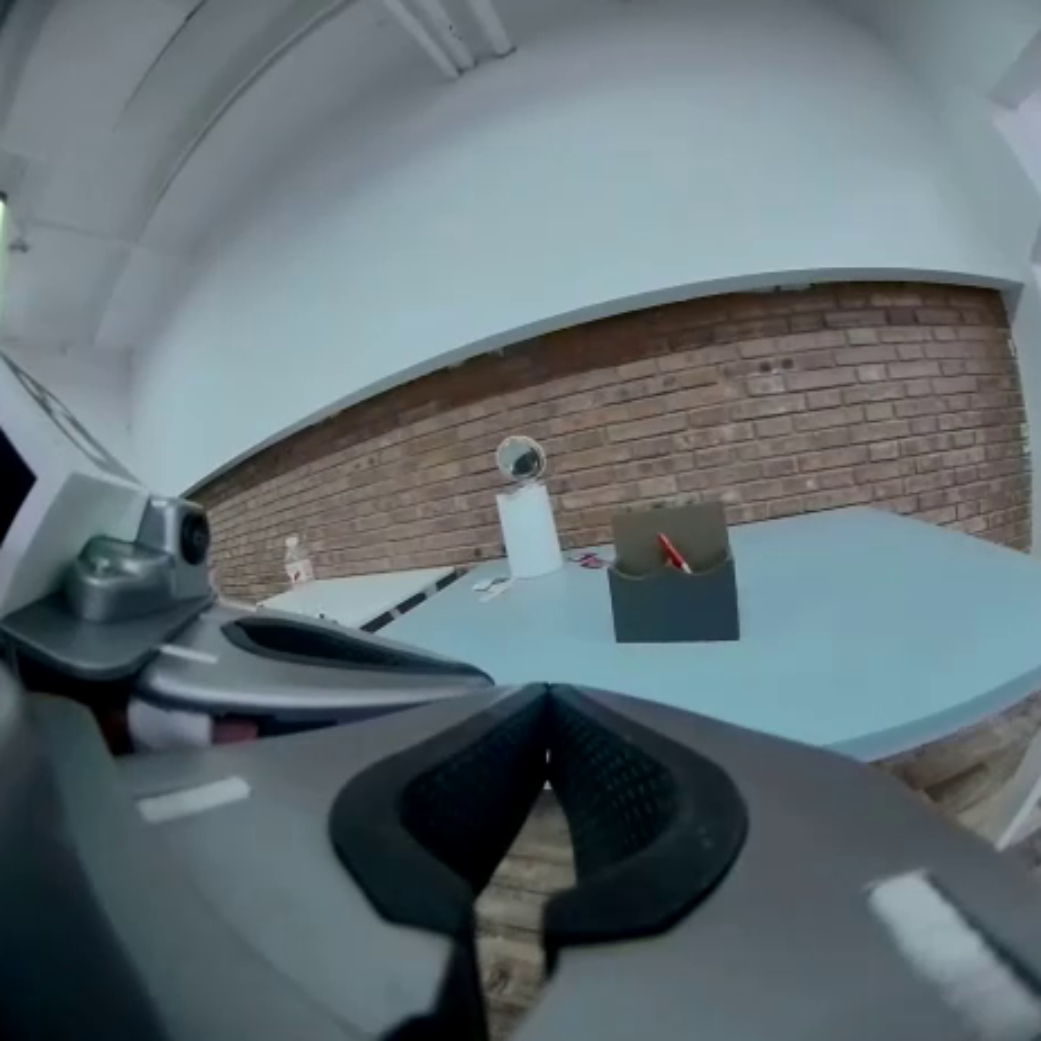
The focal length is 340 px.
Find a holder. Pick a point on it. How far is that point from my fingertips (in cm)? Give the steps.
Where the fingertips would meet: pixel (527, 682), depth ≈ 10.7 cm
Holder: pixel (675, 592), depth ≈ 38.9 cm
Forward = object depth - fingertip depth = 38.9 - 10.7 = 28.2 cm
Right of the fingertips ≈ 16.0 cm
Down from the fingertips ≈ 3.1 cm
Straight-line distance = sqrt(forward^2 + right^2 + down^2) = sqrt(28.2^2 + 16.0^2 + 3.1^2) = 32.6 cm
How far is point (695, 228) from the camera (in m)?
0.675
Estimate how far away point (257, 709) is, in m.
0.061
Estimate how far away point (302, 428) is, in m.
1.187
